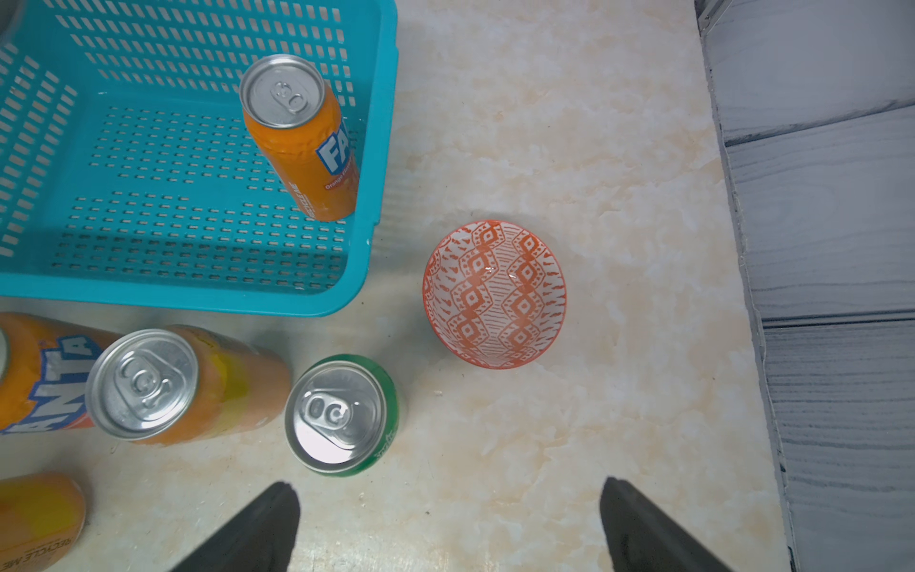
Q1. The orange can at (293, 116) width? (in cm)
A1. 5.9 centimetres

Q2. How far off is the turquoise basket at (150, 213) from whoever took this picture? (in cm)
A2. 30.2 centimetres

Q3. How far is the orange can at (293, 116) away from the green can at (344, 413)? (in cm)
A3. 17.9 centimetres

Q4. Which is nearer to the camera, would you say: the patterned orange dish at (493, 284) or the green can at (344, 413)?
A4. the green can

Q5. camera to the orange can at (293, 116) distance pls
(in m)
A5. 0.208 metres

